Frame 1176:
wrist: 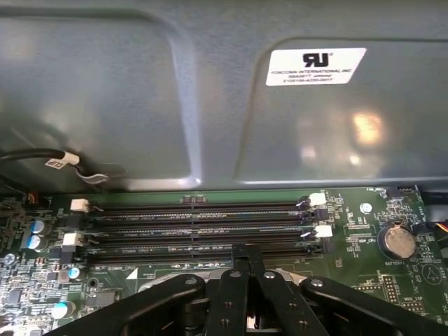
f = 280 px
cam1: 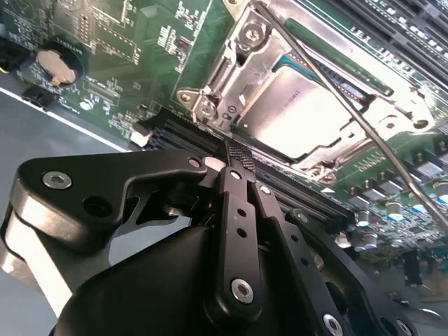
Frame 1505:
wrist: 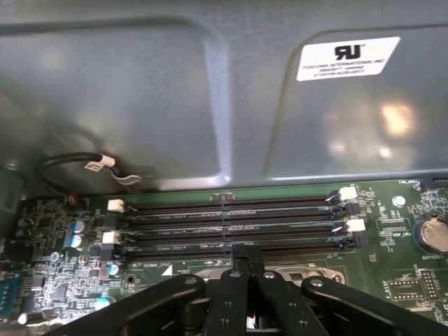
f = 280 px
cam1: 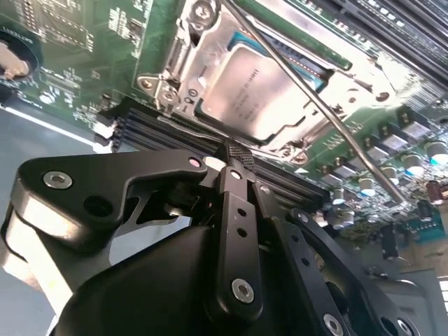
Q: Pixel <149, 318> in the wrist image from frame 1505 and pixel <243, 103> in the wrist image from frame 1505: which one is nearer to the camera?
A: Pixel <149, 318> in the wrist image from frame 1505.
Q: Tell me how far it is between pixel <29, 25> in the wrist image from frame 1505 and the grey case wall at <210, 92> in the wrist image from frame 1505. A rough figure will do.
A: I'd say 6 cm.
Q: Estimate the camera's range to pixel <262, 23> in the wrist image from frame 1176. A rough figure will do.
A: The camera is 8 cm from pixel <262, 23> in the wrist image from frame 1176.
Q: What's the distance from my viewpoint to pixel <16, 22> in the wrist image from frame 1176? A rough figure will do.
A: I'd estimate 7 cm.
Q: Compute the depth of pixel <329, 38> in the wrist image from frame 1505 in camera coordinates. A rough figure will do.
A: Approximately 8 cm.
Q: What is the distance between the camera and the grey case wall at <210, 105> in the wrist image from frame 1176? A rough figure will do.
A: It's 11 cm away.
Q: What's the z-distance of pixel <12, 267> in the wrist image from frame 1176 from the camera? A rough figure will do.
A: Approximately 16 cm.
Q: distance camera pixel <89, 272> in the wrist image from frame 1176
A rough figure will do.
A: I'd estimate 16 cm.
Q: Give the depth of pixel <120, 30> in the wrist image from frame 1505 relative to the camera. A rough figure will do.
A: About 8 cm from the camera.
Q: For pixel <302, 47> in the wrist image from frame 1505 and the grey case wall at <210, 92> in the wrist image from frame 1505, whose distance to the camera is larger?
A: The grey case wall at <210, 92> in the wrist image from frame 1505 is further.
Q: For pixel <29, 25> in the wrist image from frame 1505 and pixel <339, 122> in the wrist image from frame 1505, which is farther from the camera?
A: It's pixel <339, 122> in the wrist image from frame 1505.
